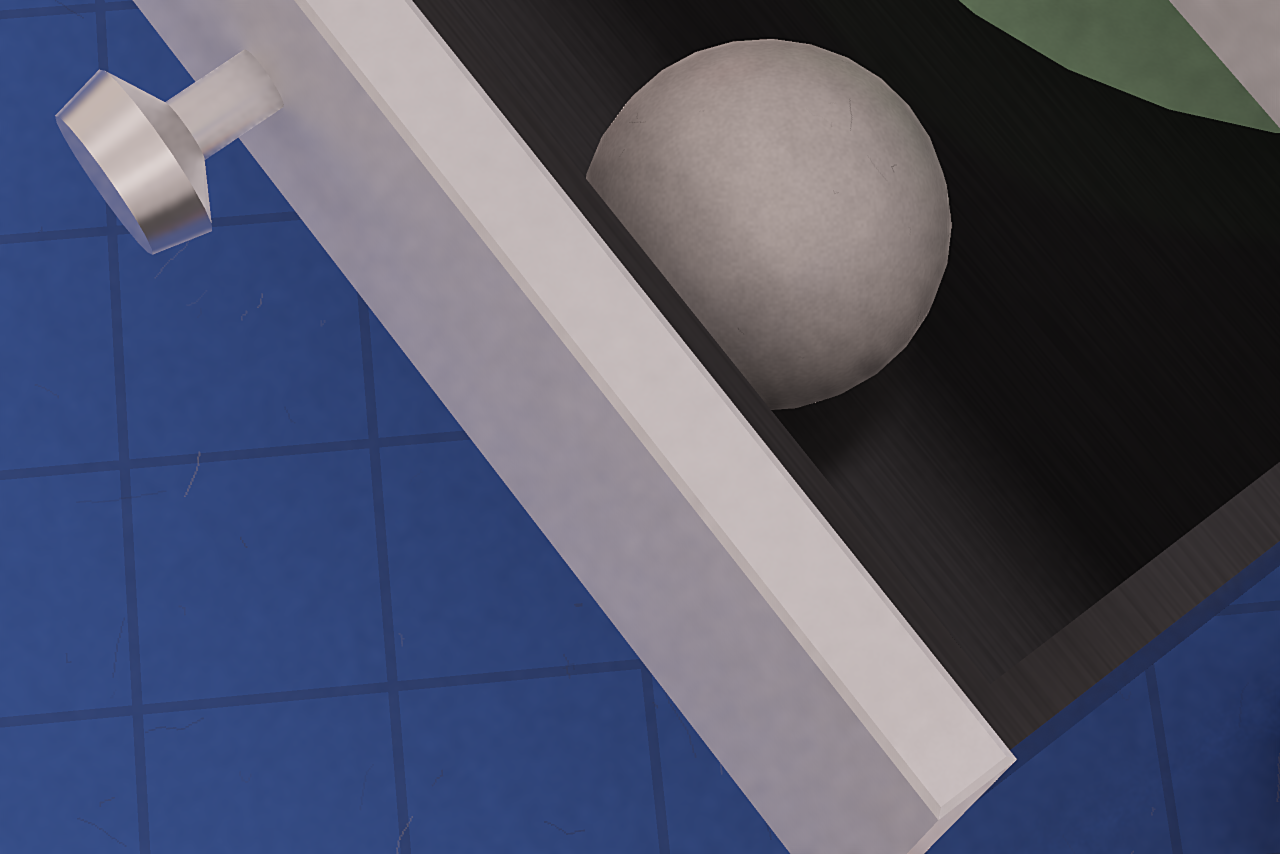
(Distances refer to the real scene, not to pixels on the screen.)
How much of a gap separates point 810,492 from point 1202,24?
0.076 metres

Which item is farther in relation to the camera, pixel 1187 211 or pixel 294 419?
pixel 294 419

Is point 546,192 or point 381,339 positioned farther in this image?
point 381,339

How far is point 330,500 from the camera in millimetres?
591

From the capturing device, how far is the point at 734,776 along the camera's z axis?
443 millimetres

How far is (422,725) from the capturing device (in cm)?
57.9

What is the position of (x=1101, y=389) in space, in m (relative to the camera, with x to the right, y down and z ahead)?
(0.075, -0.006, 0.464)

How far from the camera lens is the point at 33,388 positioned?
0.595 metres

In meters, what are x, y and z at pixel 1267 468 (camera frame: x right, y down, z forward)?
(0.101, 0.007, 0.462)

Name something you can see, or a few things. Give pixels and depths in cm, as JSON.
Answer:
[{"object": "ball", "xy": [783, 210], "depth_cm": 41.1}]

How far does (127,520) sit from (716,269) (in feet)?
0.702

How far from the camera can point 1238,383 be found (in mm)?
466

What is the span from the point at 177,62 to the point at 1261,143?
248 millimetres

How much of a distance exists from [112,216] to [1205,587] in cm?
30.9

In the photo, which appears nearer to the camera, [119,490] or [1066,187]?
[1066,187]

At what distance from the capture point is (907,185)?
1.378 ft

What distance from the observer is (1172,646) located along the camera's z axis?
0.445 m

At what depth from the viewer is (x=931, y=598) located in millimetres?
454
